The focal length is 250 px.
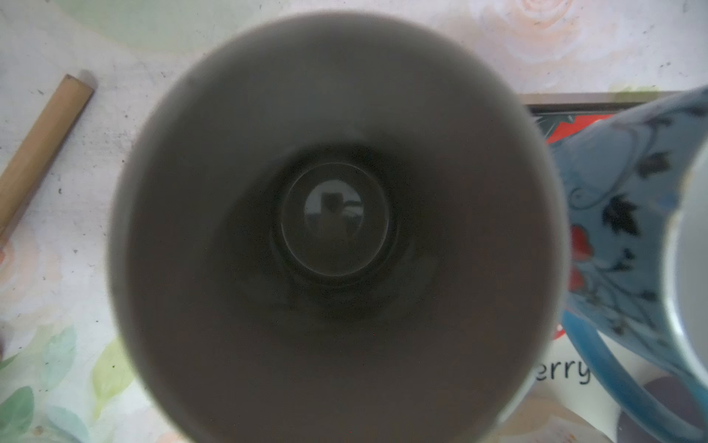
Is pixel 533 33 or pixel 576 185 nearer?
pixel 576 185

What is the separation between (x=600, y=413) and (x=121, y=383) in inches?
12.68

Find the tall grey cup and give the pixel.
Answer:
(336, 231)

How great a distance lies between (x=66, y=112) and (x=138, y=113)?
35 mm

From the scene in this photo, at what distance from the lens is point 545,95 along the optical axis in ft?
0.534

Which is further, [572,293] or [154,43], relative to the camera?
[154,43]

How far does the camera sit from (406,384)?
2.51 inches

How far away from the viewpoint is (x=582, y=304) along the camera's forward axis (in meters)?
0.082

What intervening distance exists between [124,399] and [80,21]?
219 mm

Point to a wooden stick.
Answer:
(38, 153)

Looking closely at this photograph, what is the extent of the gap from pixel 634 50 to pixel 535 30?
2.71 inches

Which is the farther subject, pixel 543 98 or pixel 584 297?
pixel 543 98

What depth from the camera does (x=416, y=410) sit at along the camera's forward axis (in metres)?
0.056

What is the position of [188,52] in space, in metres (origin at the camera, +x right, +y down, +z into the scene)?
(-0.095, -0.091, 0.151)

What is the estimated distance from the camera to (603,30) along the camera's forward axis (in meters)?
0.162

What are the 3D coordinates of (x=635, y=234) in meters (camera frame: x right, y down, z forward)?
(0.073, 0.005, 0.062)

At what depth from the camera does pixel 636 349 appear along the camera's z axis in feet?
0.237

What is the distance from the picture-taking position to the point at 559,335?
16.9cm

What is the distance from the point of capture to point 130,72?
15.0cm
